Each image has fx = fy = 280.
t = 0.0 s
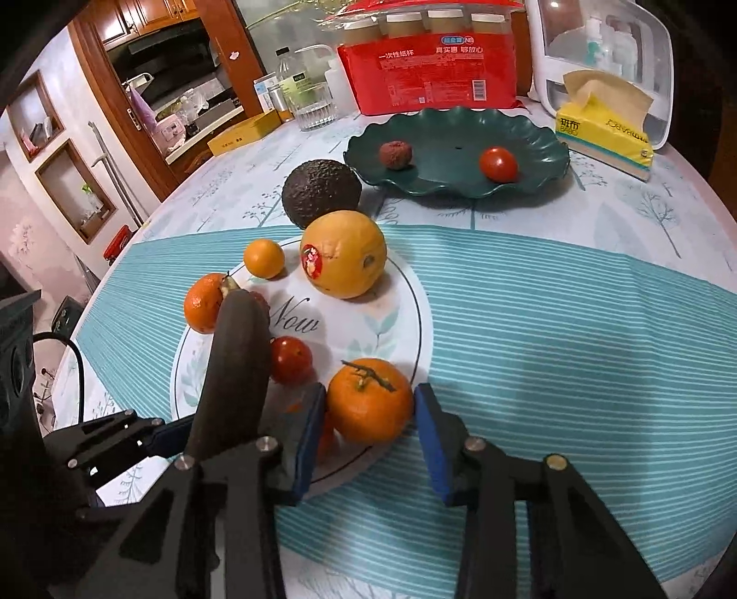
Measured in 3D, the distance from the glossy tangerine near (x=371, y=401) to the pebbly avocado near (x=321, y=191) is 15.0 cm.
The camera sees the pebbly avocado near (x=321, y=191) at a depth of 18.6 cm.
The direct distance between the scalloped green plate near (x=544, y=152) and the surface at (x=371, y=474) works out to 31.7 cm.
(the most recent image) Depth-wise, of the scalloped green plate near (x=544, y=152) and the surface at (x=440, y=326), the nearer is the surface at (x=440, y=326).
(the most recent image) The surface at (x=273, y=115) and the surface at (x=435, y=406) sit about 73.0 cm from each other.
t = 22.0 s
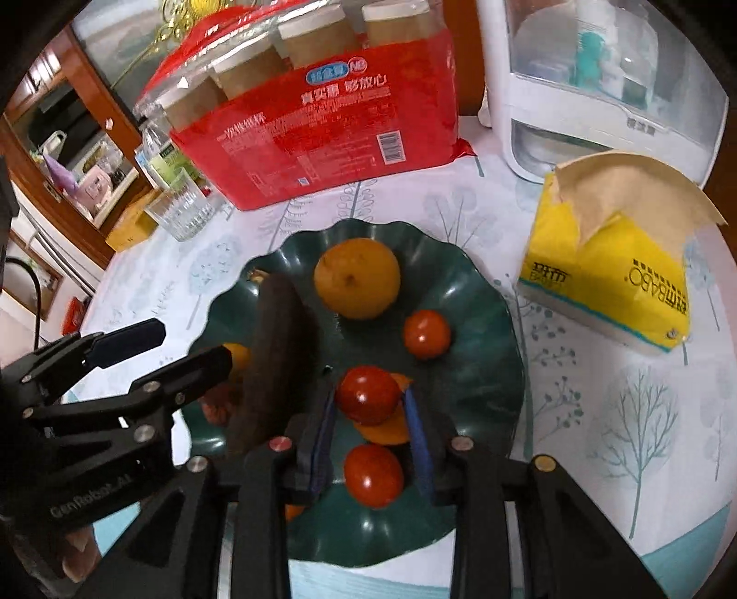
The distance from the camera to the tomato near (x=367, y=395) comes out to 11.3 cm.
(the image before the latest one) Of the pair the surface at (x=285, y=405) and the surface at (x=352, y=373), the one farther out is the surface at (x=285, y=405).
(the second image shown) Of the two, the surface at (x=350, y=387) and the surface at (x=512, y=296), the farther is the surface at (x=512, y=296).
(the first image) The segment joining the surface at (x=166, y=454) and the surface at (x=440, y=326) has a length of 17.3 cm.
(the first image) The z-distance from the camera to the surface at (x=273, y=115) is 53.2 cm.
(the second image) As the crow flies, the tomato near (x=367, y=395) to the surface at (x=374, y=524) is 8.7 cm.
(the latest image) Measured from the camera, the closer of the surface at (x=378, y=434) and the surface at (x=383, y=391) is the surface at (x=383, y=391).
